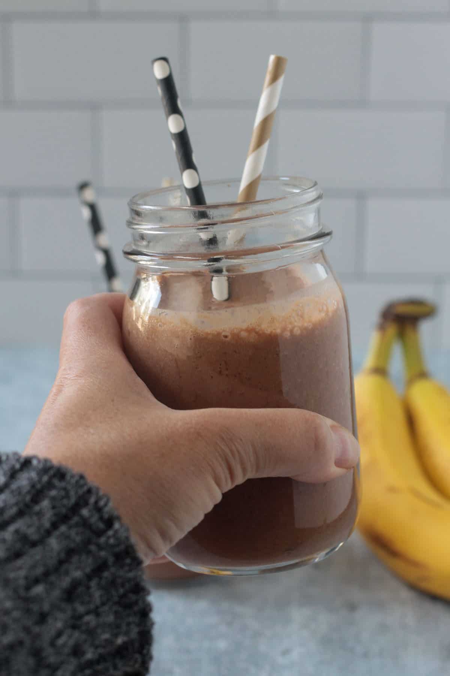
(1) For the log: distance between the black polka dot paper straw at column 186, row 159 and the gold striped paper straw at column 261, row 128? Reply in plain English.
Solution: Around 0.029 meters, point to point.
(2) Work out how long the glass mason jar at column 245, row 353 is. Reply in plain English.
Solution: It comes to about 0.136 meters.
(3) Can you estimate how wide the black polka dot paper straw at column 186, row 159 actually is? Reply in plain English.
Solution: About 0.005 meters, judging by the image.
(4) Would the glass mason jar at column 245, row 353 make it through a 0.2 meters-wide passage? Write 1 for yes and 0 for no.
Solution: 1
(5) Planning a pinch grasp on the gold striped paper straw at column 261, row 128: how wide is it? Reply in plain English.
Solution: Approximately 0.006 meters.
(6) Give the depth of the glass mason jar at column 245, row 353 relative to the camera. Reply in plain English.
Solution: It's 0.364 meters away.
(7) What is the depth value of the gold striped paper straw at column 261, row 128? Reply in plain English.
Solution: The camera is 0.368 meters from the gold striped paper straw at column 261, row 128.
